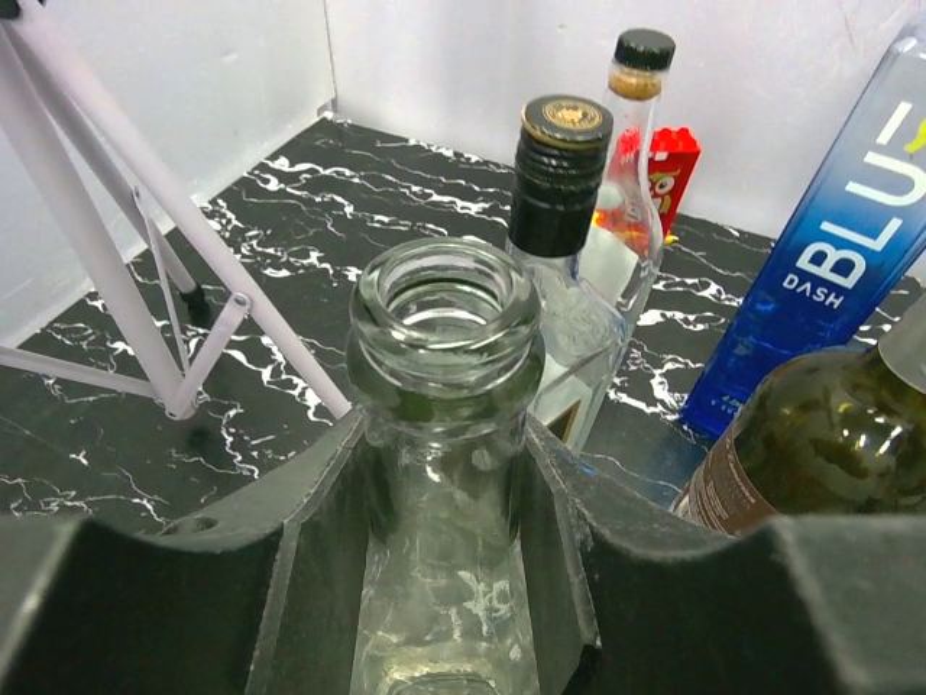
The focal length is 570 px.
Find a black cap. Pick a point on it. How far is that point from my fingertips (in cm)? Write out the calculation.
Where the fingertips would meet: pixel (445, 421), depth ≈ 14.9 cm
Black cap: pixel (644, 49), depth ≈ 27.1 cm
Forward = object depth − fingertip depth = 27.1 − 14.9 = 12.2 cm
Right of the fingertips ≈ 9.5 cm
Down from the fingertips ≈ -16.4 cm
Total distance = √(forward² + right² + down²) = √(12.2² + 9.5² + (-16.4)²) = 22.5 cm
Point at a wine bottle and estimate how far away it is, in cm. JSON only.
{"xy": [828, 437], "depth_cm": 19.5}
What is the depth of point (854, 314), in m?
0.305
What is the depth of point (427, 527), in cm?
11.3
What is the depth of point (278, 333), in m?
0.322
